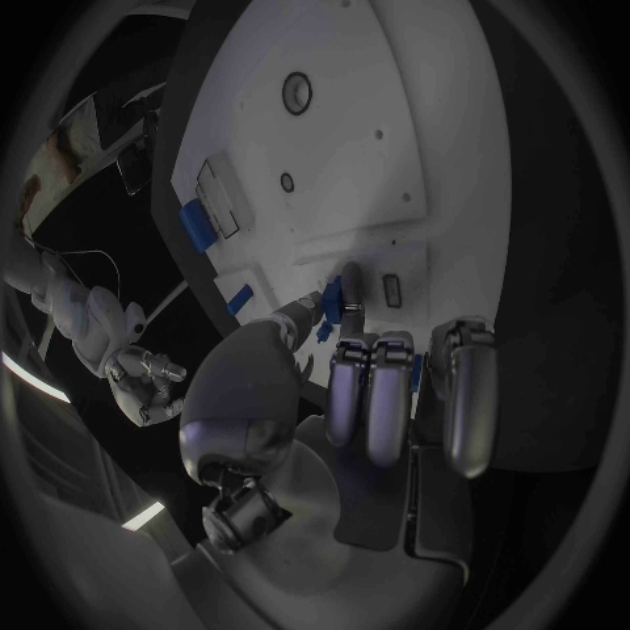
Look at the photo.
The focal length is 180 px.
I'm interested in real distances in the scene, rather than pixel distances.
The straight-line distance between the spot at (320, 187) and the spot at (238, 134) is 8.9 centimeters.
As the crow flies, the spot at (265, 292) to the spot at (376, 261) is 14.7 centimeters.
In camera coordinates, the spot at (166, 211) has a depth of 31.9 centimeters.
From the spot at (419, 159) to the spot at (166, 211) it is 51.7 centimeters.
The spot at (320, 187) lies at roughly 10.5 centimeters from the camera.
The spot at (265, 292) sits 21.7 centimeters from the camera.
